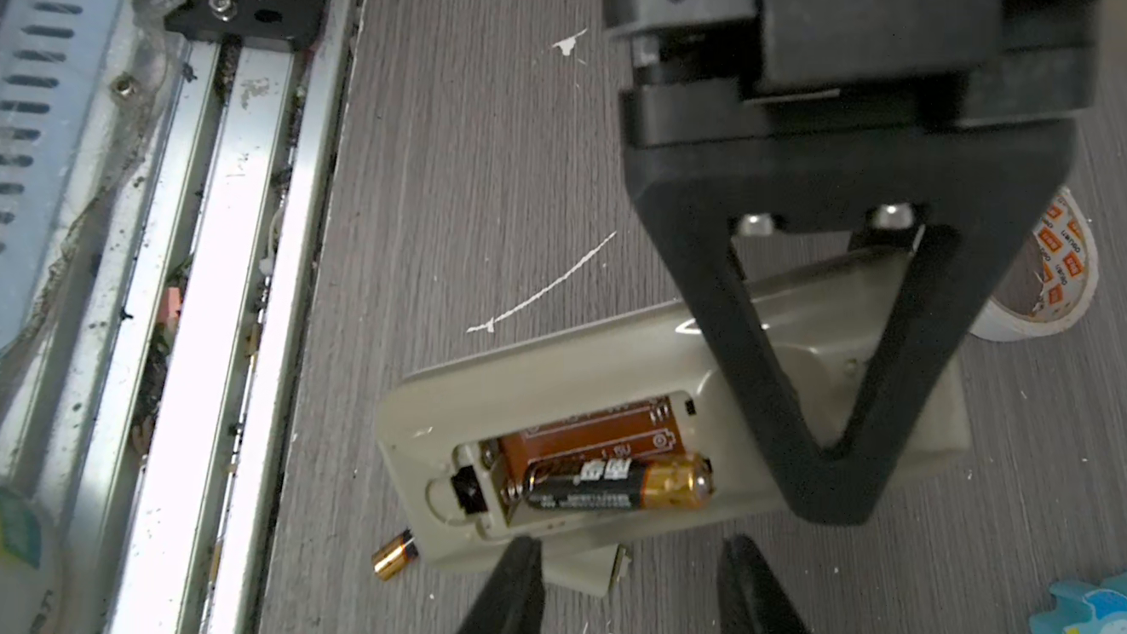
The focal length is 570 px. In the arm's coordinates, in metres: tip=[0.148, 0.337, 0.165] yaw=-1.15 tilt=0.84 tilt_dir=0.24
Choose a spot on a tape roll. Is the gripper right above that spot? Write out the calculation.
Tape roll: at (1066, 243)
Going straight down, the gripper lands at: (593, 537)
Offset right in the image ≈ 0.270 m
Offset up in the image ≈ 0.118 m
Image right, in the arm's axes = (cos(yaw), sin(yaw)) = (cos(-1.15), sin(-1.15)) = (0.408, -0.913)
Image up, in the arm's axes = (-sin(yaw), cos(yaw)) = (0.913, 0.408)
Move = offset right * image right + offset up * image up = 0.270 * (0.408, -0.913) + 0.118 * (0.913, 0.408) = (0.218, -0.198) m
New position = tip + move = (0.148, 0.337) + (0.218, -0.198) = (0.366, 0.139) m
Distance to move = sqrt(0.218^2 + (-0.198)^2) = 0.294 m
Lined up (within 0.02 m)? 0.294 >= 0.02, so no
